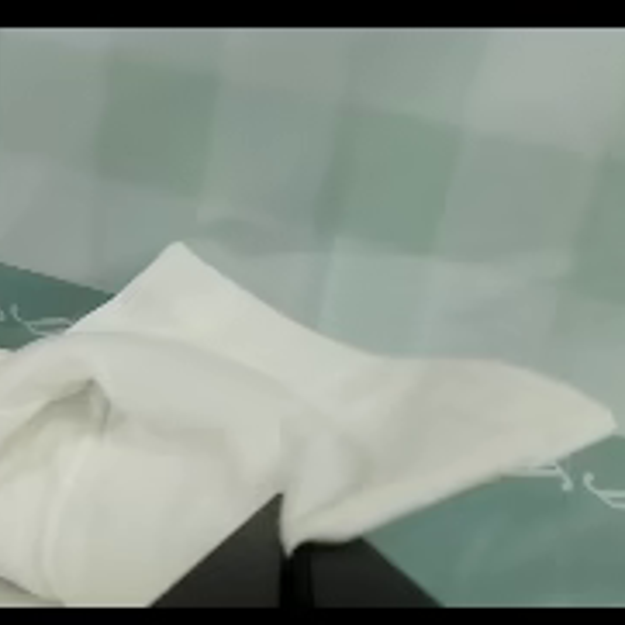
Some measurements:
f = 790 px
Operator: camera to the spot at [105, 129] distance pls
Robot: Approx. 27.0 cm.
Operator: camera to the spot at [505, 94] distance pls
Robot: Approx. 23.6 cm.
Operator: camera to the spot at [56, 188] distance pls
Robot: Approx. 27.7 cm.
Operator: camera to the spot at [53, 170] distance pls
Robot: Approx. 27.7 cm.
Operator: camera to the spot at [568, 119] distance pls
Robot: Approx. 23.3 cm.
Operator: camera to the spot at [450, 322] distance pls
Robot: Approx. 25.5 cm.
